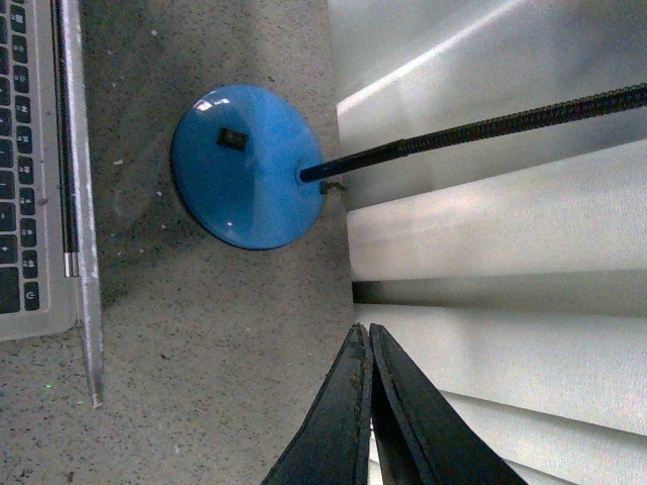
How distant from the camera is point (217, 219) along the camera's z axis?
1.010ft

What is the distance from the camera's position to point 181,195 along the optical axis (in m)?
0.303

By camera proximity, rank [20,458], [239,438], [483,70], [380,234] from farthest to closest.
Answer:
1. [380,234]
2. [239,438]
3. [483,70]
4. [20,458]

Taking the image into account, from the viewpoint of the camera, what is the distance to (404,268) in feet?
1.156

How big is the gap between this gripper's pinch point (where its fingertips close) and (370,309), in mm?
308

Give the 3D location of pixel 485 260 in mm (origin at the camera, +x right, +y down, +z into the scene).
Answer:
(115, 9, 286)

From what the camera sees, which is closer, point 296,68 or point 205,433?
point 205,433

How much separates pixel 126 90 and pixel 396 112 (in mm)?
217

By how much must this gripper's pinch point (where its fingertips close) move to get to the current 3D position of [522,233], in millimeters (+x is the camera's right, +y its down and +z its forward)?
(119, -31, 157)

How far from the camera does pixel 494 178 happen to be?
292mm

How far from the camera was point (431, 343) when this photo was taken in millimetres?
325

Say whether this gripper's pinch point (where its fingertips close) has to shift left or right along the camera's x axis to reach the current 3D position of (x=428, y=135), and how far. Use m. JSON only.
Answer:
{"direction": "right", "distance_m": 0.054}

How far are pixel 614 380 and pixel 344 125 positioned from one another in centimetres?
30.5

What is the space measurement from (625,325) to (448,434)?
226mm

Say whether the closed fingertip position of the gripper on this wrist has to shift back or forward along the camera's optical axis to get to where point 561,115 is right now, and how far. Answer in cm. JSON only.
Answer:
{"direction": "forward", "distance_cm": 8.7}

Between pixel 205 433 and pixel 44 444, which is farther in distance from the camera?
pixel 205 433

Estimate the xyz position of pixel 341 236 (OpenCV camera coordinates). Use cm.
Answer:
(1.7, -1.0, 39.8)

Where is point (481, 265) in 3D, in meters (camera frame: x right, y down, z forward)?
(0.114, 0.013, 0.291)

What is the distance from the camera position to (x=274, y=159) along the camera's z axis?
1.077 feet

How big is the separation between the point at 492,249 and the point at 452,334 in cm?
7.7

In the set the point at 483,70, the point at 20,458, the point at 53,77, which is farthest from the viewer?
the point at 483,70

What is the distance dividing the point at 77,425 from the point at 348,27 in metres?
0.424

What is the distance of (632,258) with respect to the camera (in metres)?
0.216

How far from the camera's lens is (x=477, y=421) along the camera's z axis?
0.286 m

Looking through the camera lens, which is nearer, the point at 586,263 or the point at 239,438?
the point at 586,263

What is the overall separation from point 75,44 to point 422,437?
0.099m

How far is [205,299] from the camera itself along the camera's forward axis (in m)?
0.309
